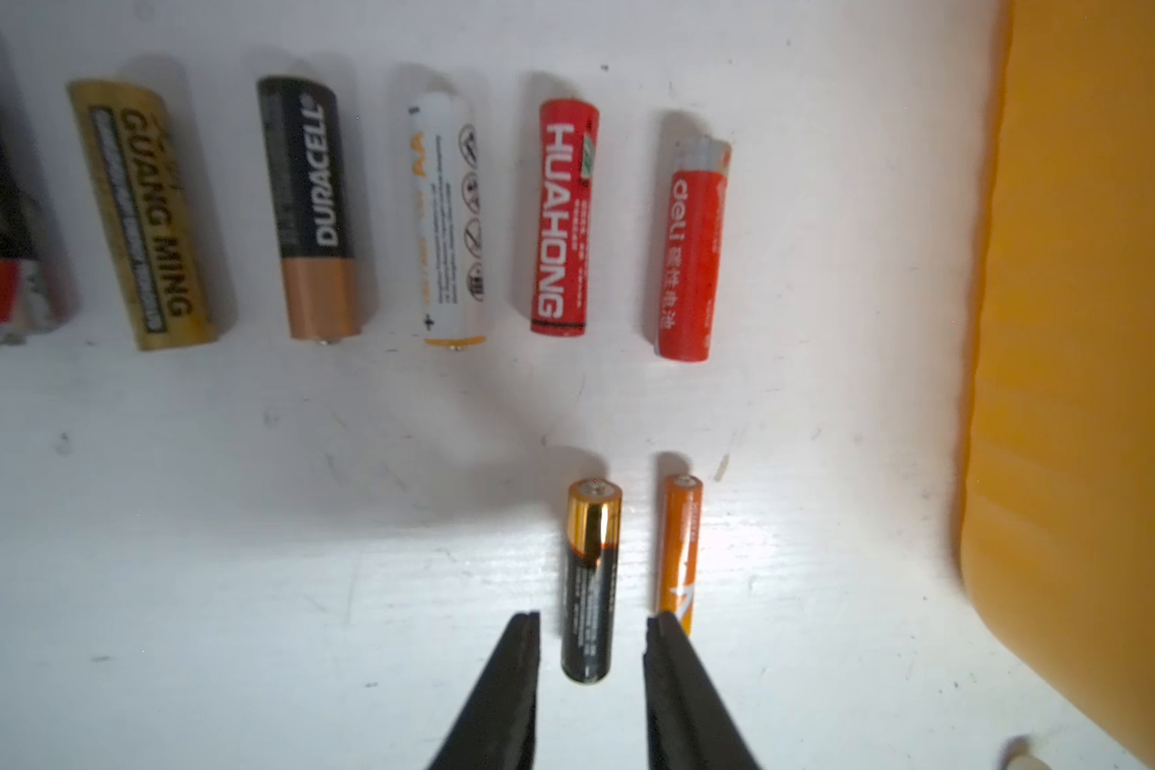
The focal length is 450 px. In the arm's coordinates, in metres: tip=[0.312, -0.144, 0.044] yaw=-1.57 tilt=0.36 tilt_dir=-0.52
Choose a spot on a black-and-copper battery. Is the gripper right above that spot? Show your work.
Black-and-copper battery: pixel (590, 579)
Where the gripper would land: (584, 580)
Error right in the image: about 0.002 m
Error up in the image: about 0.000 m
Image right, in the arm's axes = (cos(yaw), sin(yaw)) = (cos(-1.57), sin(-1.57)) = (0.001, -1.000)
Image up, in the arm's axes = (-sin(yaw), cos(yaw)) = (1.000, 0.001)
Move = error right * image right + error up * image up = 0.002 * (0.001, -1.000) + 0.000 * (1.000, 0.001) = (0.000, -0.002) m
Target = tip + move = (0.312, -0.144) + (0.000, -0.002) = (0.312, -0.146) m
Length of the move = sqrt(0.000^2 + (-0.002)^2) = 0.002 m
Lined up (within 0.02 m)? 0.002 < 0.02, so yes
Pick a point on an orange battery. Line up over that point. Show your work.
Orange battery: pixel (680, 546)
Where the gripper would land: (584, 580)
Error right in the image: about 0.027 m
Error up in the image: about 0.005 m
Image right, in the arm's axes = (cos(yaw), sin(yaw)) = (cos(-1.57), sin(-1.57)) = (0.001, -1.000)
Image up, in the arm's axes = (-sin(yaw), cos(yaw)) = (1.000, 0.001)
Move = error right * image right + error up * image up = 0.027 * (0.001, -1.000) + 0.005 * (1.000, 0.001) = (0.005, -0.027) m
Target = tip + move = (0.312, -0.144) + (0.005, -0.027) = (0.317, -0.171) m
Length of the move = sqrt(0.005^2 + (-0.027)^2) = 0.027 m
Lined up to begin with (within 0.02 m)? 0.027 >= 0.02, so no
